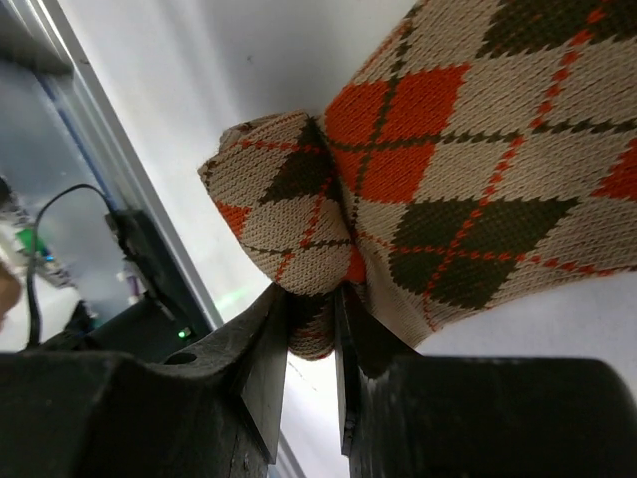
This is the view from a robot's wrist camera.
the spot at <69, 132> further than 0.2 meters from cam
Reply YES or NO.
YES
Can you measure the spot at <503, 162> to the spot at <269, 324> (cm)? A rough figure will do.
~7 centimeters
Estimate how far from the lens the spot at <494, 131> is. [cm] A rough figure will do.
~9 centimeters
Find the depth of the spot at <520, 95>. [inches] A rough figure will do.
~3 inches
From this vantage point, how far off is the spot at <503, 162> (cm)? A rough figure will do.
~9 centimeters
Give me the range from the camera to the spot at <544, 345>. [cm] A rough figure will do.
~12 centimeters
